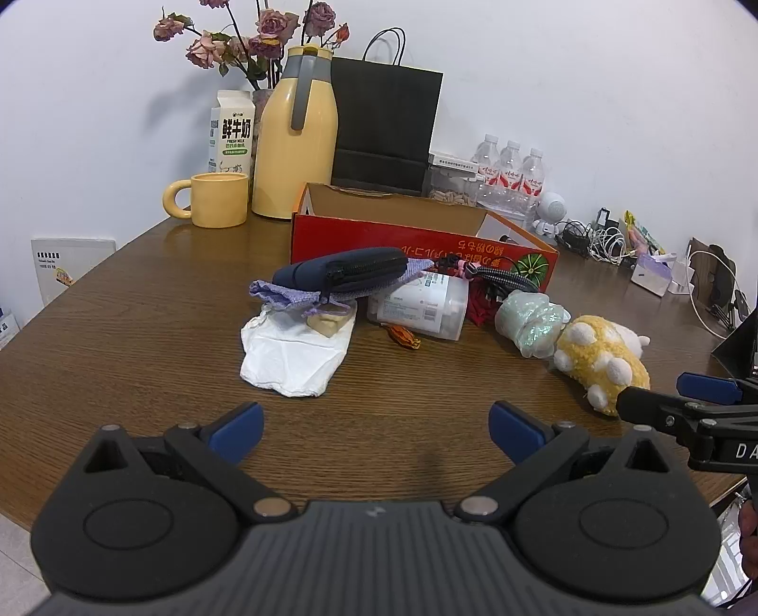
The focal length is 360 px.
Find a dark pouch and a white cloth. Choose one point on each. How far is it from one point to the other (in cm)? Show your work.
Dark pouch: pixel (364, 268), depth ≈ 24.5 cm
White cloth: pixel (290, 360), depth ≈ 23.8 cm
Offset across the image ≈ 8.1 cm
Depth offset = 24.5 - 23.8 = 0.7 cm
Total distance = sqrt(offset across the image^2 + depth offset^2) = sqrt(8.1^2 + 0.7^2) = 8.1 cm
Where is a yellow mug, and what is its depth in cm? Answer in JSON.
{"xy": [217, 195], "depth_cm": 47.2}
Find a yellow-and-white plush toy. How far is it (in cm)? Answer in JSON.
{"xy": [598, 351], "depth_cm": 24.9}
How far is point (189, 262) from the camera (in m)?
0.374
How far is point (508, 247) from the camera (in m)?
0.393
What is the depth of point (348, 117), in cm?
63.5
